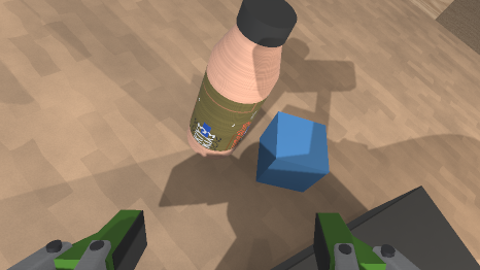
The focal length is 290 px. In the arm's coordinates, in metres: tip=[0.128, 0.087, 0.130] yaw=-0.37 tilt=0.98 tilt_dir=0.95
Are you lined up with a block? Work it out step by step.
Block: at (293, 153)
Spot straight below the gripper: (196, 261)
Error right in the picture: about 0.054 m
Error up in the picture: about 0.069 m
Picture right, in the arm's axes = (cos(yaw), sin(yaw)) = (cos(-0.37), sin(-0.37)) = (0.932, -0.362)
Picture up, in the arm's axes = (-sin(yaw), cos(yaw)) = (0.362, 0.932)
Move = error right * picture right + error up * picture up = 0.054 * (0.932, -0.362) + 0.069 * (0.362, 0.932) = (0.075, 0.045) m
New position = tip + move = (0.128, 0.087) + (0.075, 0.045) = (0.203, 0.132) m
Distance to move = sqrt(0.075^2 + 0.045^2) = 0.087 m
Lined up (within 0.02 m)? 0.087 >= 0.02, so no
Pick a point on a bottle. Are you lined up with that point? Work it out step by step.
Bottle: at (240, 74)
Spot straight below the gripper: (196, 261)
Error right in the picture: about -0.004 m
Error up in the picture: about 0.078 m
Picture right, in the arm's axes = (cos(yaw), sin(yaw)) = (cos(-0.37), sin(-0.37)) = (0.932, -0.362)
Picture up, in the arm's axes = (-sin(yaw), cos(yaw)) = (0.362, 0.932)
Move = error right * picture right + error up * picture up = -0.004 * (0.932, -0.362) + 0.078 * (0.362, 0.932) = (0.025, 0.074) m
New position = tip + move = (0.128, 0.087) + (0.025, 0.074) = (0.153, 0.161) m
Distance to move = sqrt(0.025^2 + 0.074^2) = 0.078 m
Lined up (within 0.02 m)? 0.078 >= 0.02, so no
